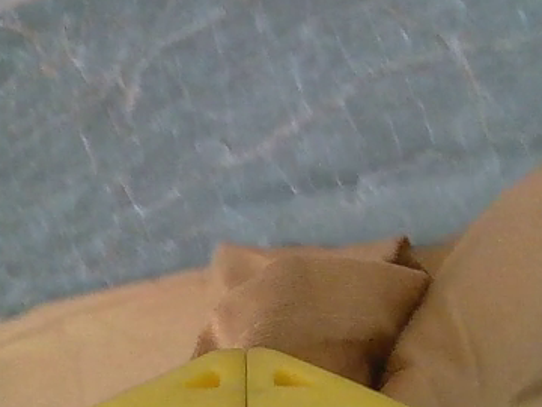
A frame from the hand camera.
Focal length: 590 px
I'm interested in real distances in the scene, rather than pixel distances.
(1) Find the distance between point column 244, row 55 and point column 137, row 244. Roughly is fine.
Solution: The distance is about 11 centimeters.
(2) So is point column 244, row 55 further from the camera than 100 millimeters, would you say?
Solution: yes
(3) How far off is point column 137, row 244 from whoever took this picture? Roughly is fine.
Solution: It's about 30 centimeters away.
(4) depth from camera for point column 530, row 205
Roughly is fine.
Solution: It's about 21 centimeters away.
